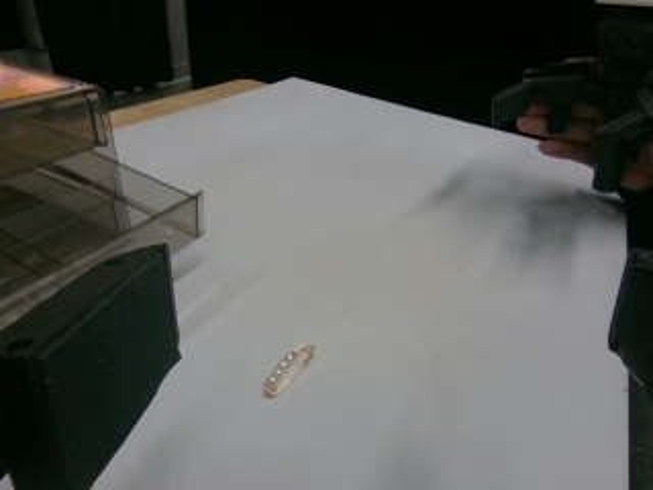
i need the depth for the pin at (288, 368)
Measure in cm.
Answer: 23.6 cm.
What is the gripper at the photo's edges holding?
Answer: Nothing, its jaws are empty.
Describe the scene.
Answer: A gold-coloured pin with pearl-like beads lies on a white tabletop between dark gripper jaws. A clear plastic drawer unit with an open drawer stands on the left. At the upper right, a hand is visible behind another dark gripper, and the background is mostly black.
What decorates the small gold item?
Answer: A row of small, pale, pearl-like beads runs along one side.
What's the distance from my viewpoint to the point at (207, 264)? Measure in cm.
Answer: 30.4 cm.
